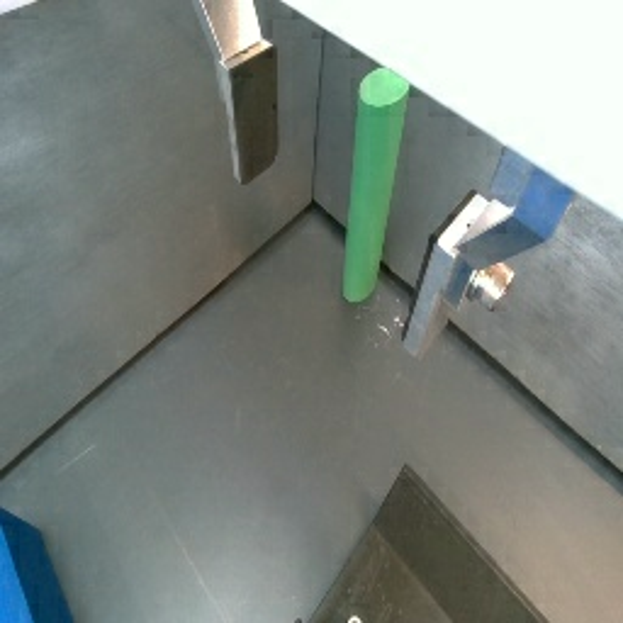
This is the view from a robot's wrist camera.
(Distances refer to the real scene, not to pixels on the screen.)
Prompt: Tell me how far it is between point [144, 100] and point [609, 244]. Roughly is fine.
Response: around 376 mm

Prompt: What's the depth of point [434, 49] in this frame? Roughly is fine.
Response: around 76 mm

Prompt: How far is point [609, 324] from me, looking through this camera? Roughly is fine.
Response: around 279 mm

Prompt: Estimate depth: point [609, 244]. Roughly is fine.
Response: around 281 mm

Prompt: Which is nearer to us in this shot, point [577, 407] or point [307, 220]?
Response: point [577, 407]

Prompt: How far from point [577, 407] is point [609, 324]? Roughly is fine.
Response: around 51 mm

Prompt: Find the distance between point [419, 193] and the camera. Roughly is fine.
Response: around 351 mm

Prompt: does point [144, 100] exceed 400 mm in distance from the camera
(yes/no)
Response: no

